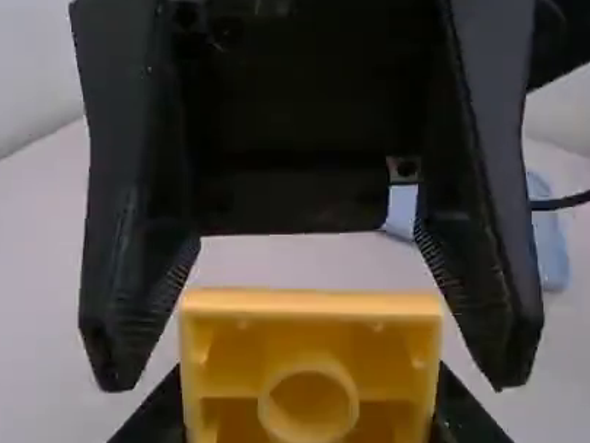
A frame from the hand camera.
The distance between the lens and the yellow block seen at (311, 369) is 2.7 inches.
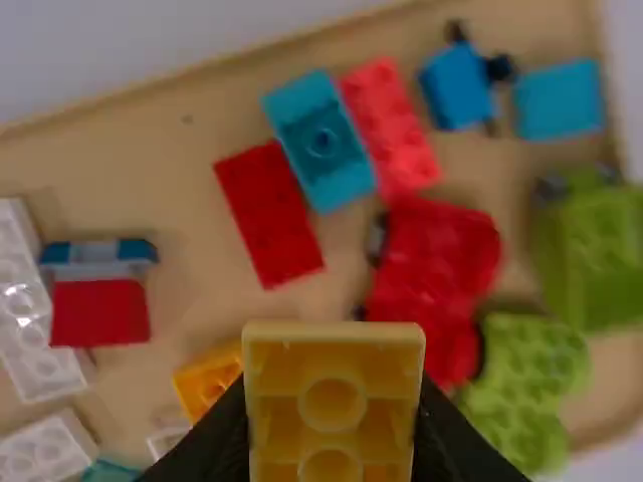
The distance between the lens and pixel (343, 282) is 8.3 inches.
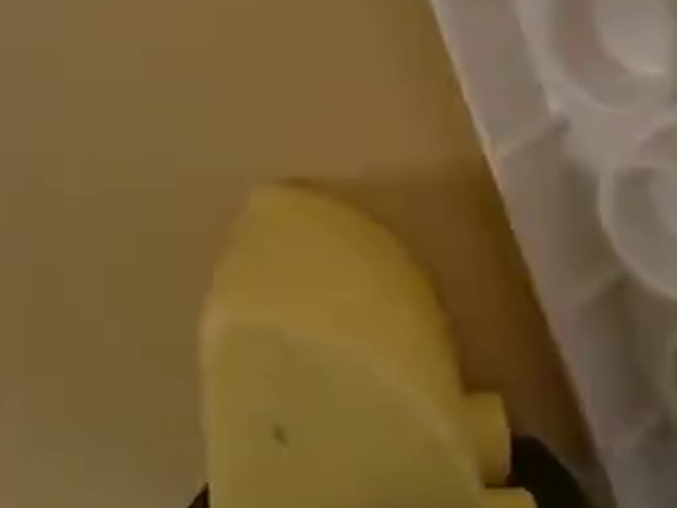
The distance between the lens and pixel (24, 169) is 3.7 inches.
